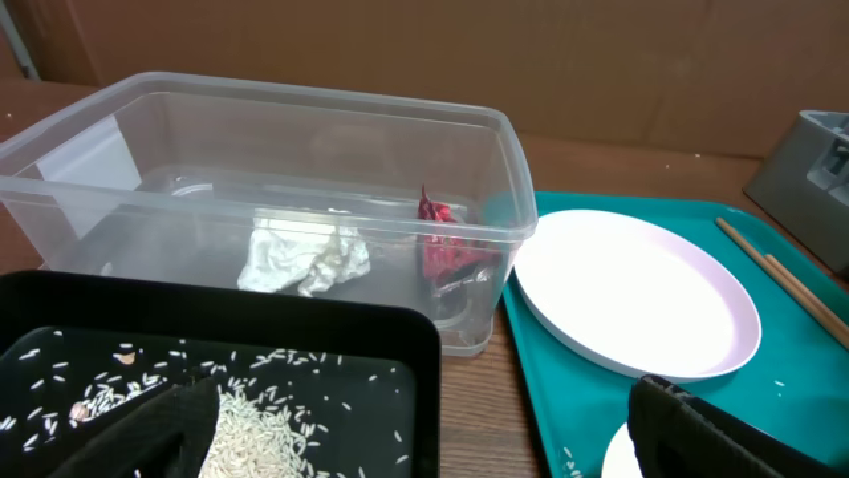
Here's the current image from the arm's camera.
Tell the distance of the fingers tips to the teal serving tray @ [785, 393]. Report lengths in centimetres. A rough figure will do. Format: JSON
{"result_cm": 33}

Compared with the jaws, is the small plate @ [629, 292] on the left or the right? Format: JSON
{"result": "right"}

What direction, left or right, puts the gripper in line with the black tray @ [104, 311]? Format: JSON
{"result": "left"}

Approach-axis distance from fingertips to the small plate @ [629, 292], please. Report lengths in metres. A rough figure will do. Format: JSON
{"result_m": 0.23}

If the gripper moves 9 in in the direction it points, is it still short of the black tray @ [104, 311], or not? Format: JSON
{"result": false}

